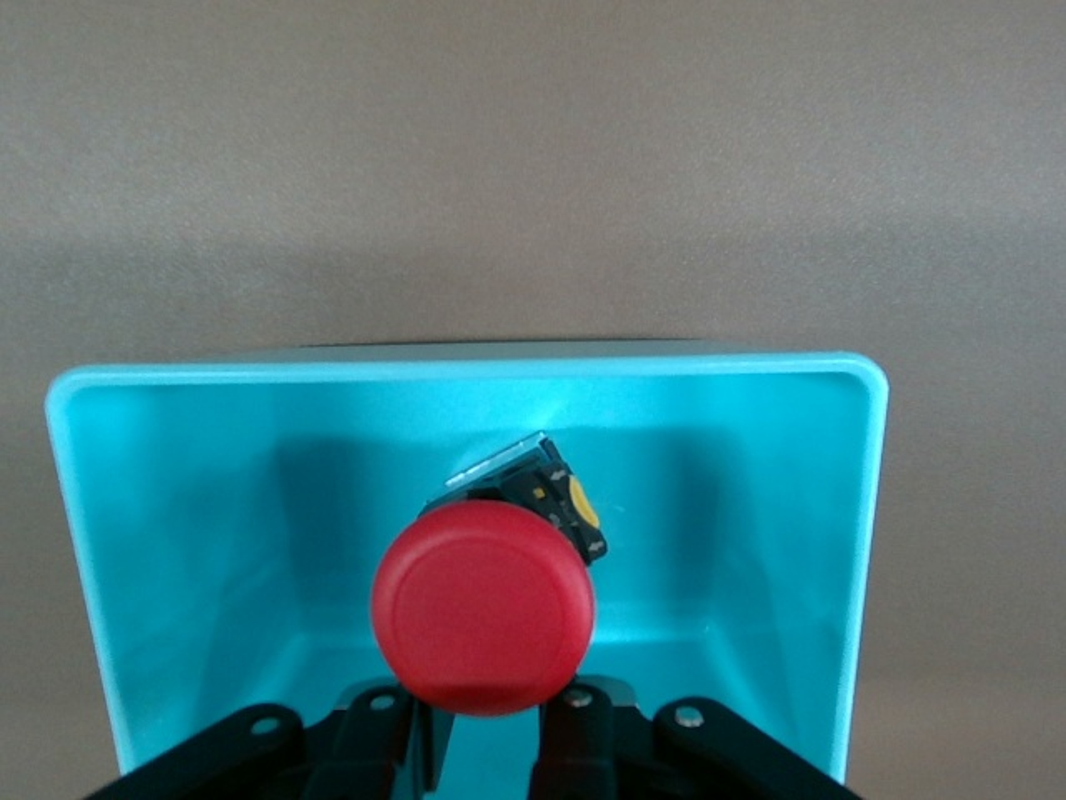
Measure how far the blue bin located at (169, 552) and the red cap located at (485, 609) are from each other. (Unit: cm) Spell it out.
eight centimetres
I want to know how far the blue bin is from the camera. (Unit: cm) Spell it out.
fourteen centimetres
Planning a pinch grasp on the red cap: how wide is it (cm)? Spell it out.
four centimetres
